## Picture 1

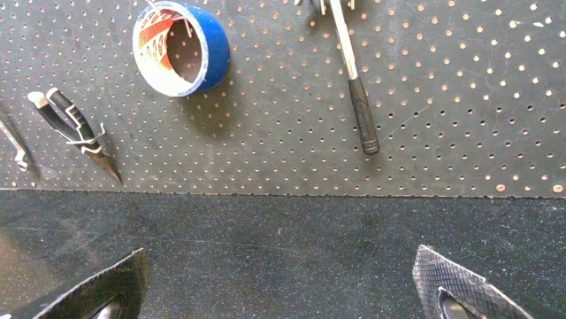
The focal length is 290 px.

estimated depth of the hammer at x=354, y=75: 307 millimeters
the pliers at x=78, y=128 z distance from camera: 395 millimeters
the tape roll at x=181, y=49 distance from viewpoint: 348 millimeters
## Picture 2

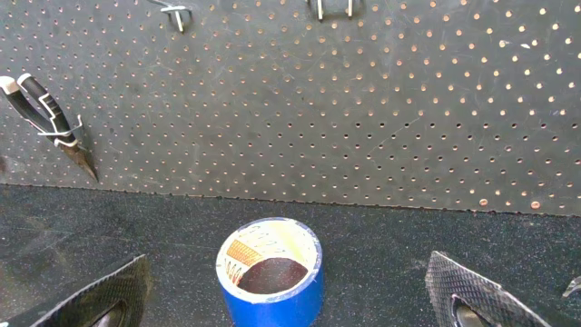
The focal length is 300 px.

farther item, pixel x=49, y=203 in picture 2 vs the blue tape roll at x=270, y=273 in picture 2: pixel x=49, y=203 in picture 2
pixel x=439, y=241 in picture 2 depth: 312 millimeters
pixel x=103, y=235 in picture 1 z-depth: 388 millimeters
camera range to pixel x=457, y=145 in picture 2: 319 millimeters
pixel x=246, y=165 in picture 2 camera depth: 388 millimeters
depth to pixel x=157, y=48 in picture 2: 346 millimeters
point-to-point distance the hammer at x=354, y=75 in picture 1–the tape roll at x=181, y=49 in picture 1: 206 millimeters
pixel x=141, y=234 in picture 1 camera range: 378 millimeters
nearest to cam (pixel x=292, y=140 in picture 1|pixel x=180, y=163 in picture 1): pixel x=292, y=140 in picture 1
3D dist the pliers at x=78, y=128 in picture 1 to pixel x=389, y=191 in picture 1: 424 millimeters
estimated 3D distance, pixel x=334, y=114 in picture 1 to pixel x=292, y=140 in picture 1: 62 millimeters
